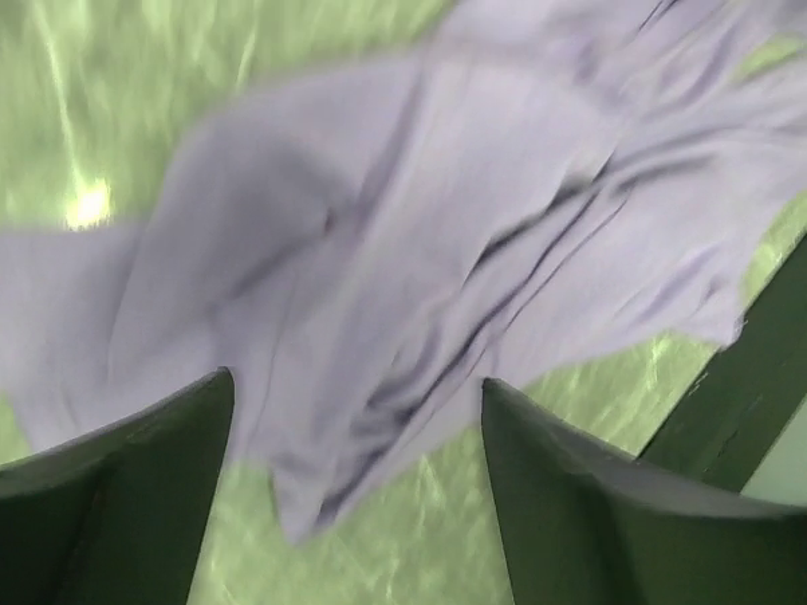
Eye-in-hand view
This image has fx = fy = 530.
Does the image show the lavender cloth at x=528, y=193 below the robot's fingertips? no
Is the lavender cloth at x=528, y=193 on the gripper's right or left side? right
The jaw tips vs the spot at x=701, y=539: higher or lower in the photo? higher
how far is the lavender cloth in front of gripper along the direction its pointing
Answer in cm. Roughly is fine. 16 cm
